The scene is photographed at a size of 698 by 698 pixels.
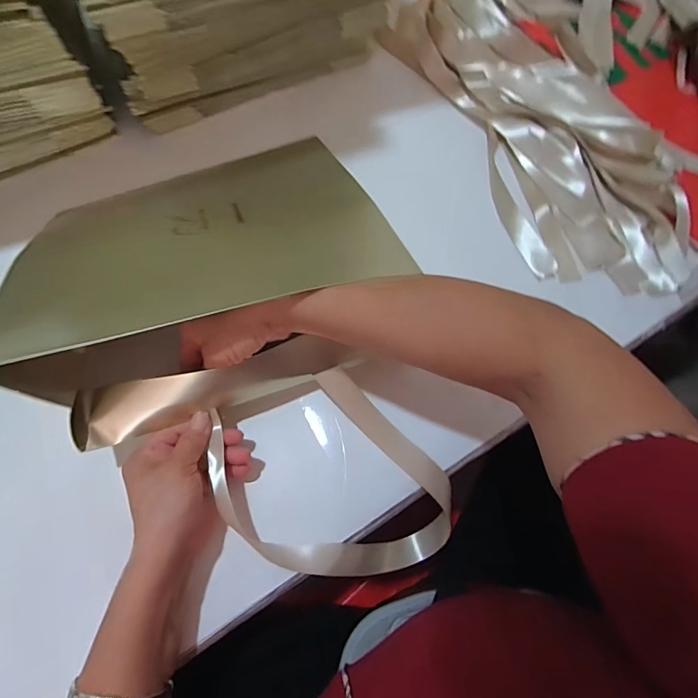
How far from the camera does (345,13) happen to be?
479 mm

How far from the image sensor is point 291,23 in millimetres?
468

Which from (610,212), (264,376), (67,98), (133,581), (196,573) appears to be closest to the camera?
(133,581)

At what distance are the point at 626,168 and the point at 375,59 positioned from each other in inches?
13.43

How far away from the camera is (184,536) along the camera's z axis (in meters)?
0.305

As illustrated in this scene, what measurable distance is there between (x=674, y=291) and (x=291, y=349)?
0.397m

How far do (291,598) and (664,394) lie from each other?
0.465 metres

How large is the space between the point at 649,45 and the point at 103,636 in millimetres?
903

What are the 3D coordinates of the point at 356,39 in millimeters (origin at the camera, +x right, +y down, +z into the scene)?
(9, -375, 510)

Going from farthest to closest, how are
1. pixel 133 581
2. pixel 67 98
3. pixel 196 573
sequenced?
1. pixel 67 98
2. pixel 196 573
3. pixel 133 581

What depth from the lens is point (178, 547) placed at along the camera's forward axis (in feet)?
0.988

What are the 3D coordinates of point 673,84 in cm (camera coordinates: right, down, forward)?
(43.9, -35.8, 57.0)

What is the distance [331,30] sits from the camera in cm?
48.7

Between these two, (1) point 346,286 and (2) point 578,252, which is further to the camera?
(2) point 578,252

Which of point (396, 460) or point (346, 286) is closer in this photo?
point (346, 286)

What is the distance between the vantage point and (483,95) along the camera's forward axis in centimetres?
51.3

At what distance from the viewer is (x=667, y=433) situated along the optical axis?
20.6cm

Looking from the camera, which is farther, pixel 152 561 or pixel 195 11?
pixel 195 11

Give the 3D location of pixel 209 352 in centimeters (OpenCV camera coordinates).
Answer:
(-10.7, 0.3, 32.2)

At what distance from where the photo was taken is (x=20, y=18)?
36.2cm

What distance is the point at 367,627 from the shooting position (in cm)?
40.7

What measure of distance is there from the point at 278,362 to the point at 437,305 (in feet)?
0.535

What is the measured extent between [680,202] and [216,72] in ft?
1.719
